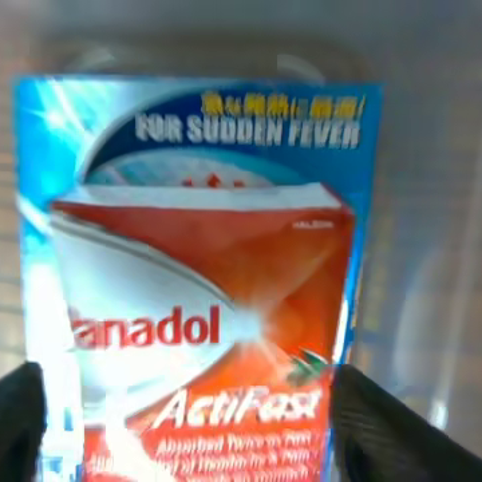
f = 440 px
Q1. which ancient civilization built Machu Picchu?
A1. The Inca built Machu Picchu in the 15th century.

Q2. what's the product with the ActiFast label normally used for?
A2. Relieving pain and fever

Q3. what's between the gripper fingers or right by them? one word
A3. Box

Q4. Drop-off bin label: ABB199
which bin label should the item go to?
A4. It should go to the bin labelled ABB199.

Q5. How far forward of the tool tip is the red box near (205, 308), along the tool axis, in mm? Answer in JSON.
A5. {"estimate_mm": 18}

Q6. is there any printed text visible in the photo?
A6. Yes, there is.

